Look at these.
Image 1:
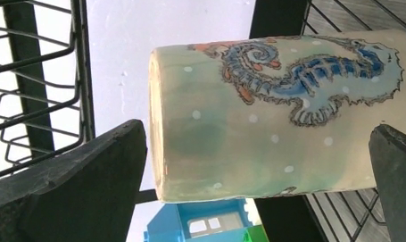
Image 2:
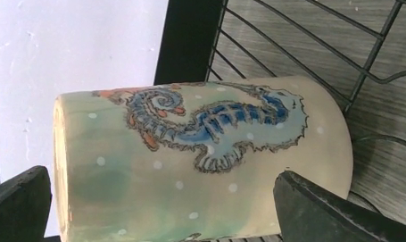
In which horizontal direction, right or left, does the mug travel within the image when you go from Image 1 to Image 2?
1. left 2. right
1
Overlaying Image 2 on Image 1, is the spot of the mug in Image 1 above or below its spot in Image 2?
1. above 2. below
1
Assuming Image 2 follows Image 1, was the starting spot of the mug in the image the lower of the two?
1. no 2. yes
1
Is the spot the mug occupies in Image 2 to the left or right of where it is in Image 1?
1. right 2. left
2
